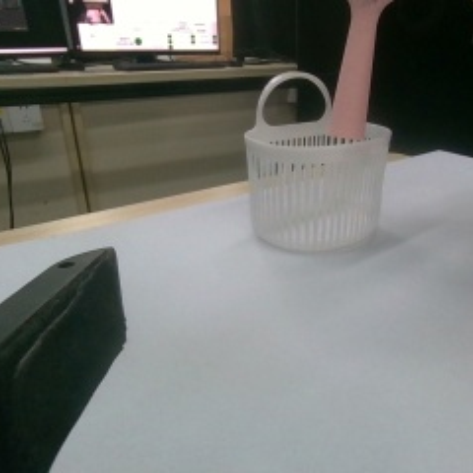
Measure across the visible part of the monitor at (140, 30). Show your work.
Actual size ≈ 58.8 cm
Opposite edges: (69, 30), (217, 30)
Size in the image = 217 - 69 = 148 px
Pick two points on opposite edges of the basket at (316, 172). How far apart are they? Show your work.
Actual size ≈ 11.8 cm
Opposite edges: (246, 154), (383, 172)
Size in the image = √((383 - 246)² + (172 - 154)²) = 138 px
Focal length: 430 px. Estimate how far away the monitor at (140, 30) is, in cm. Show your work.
Distance = focal length · actual size / size in the image = 430 · 58.8 / 148 = 170.8 cm
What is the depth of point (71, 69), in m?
1.464
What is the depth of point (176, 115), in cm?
151.4
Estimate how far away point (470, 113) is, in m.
1.125
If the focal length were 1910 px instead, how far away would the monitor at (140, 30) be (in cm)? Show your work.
Distance = focal length · actual size / size in the image = 1910 · 58.8 / 148 = 758.8 cm
